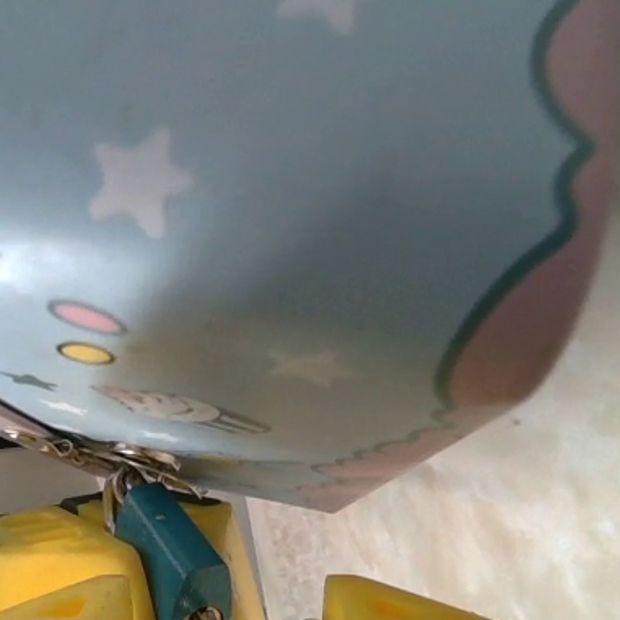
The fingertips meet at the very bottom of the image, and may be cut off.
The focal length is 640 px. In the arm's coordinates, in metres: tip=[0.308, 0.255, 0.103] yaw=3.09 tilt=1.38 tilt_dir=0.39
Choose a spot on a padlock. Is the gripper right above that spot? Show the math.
Padlock: at (186, 573)
Going straight down, the gripper lands at: (229, 606)
Gap right in the image ≈ -0.006 m
Gap up in the image ≈ 0.000 m
Image right, in the arm's axes = (cos(yaw), sin(yaw)) = (cos(3.09), sin(3.09)) = (-0.999, 0.052)
Image up, in the arm's axes = (-sin(yaw), cos(yaw)) = (-0.052, -0.999)
Move = gap right × image right + gap up × image up = -0.006 × (-0.999, 0.052) + 0.000 × (-0.052, -0.999) = (0.006, 0.000) m
Target = tip + move = (0.308, 0.255) + (0.006, 0.000) = (0.314, 0.255) m
Distance to move = √(0.006² + 0.000²) = 0.006 m
Lined up (within 0.02 m)? 0.006 < 0.02, so yes
